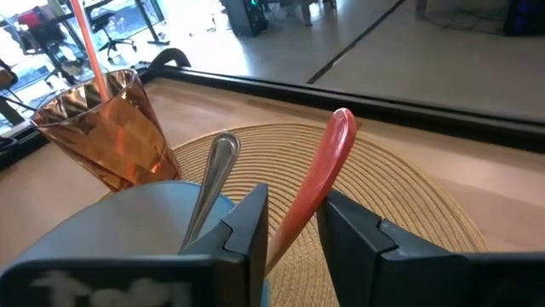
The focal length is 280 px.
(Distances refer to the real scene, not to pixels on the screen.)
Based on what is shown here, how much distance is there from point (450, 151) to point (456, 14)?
2.72 metres

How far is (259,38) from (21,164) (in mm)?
3080

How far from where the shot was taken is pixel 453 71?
170.6 centimetres

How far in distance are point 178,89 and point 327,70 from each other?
186.2cm

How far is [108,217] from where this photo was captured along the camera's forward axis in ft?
0.67

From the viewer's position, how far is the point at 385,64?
1.99 meters

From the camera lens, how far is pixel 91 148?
22.1cm

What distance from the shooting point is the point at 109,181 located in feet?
0.82

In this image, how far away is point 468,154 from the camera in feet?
0.76

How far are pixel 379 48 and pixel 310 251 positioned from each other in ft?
7.76

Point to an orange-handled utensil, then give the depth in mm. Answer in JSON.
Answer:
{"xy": [328, 158], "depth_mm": 93}

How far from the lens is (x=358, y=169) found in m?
0.25

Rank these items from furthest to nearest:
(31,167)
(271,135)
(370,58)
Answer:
(370,58) → (31,167) → (271,135)

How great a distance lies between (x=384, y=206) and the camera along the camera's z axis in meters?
0.21

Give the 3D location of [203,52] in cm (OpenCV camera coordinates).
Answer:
(-83.1, -122.0, 337.0)

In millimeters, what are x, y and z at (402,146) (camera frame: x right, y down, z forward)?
(122, -6, 258)

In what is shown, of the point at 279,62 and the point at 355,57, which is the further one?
the point at 279,62

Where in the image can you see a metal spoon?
(215,174)

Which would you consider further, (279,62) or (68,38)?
(68,38)
